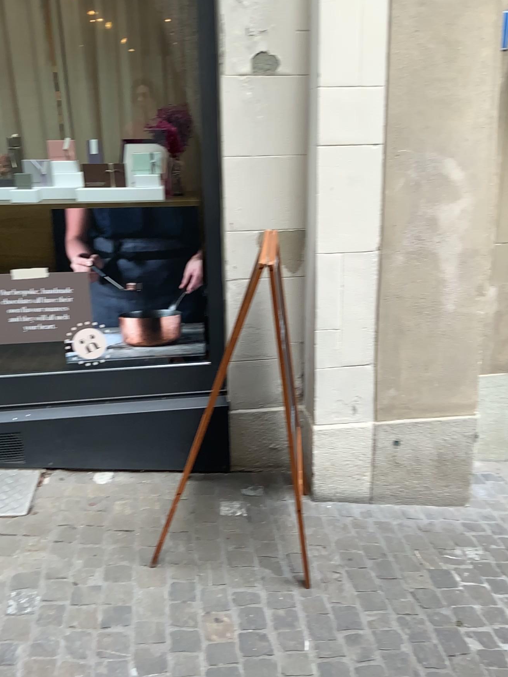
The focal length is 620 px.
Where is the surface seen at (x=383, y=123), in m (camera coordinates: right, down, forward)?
(0.48, -0.80, 2.31)

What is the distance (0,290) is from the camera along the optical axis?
2560 millimetres

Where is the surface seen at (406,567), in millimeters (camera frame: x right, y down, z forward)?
(574, 863, 2362)

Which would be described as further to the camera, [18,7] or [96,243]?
[18,7]

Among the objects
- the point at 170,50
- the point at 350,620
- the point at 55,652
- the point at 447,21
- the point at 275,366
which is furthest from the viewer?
the point at 170,50

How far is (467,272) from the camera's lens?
2531mm

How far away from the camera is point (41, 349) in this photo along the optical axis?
273 cm

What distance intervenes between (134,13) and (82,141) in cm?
63

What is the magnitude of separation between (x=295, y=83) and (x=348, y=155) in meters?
0.36

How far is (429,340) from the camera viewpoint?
2.58 meters

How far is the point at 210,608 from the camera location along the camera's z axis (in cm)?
205

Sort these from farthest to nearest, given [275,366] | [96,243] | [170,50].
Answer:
[170,50] > [275,366] > [96,243]

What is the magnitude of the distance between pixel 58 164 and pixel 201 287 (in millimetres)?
903

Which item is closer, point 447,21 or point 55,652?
point 55,652

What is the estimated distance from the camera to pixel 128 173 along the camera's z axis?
2.90m

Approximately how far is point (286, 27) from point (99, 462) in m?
1.94

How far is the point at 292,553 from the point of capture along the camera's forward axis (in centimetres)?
233

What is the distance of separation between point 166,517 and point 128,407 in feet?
1.90

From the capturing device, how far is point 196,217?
8.44ft

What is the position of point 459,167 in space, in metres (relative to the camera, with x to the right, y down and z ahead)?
(0.79, -0.66, 2.40)

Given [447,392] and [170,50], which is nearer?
[447,392]

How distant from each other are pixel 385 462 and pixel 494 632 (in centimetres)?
79

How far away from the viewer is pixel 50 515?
2.41 meters
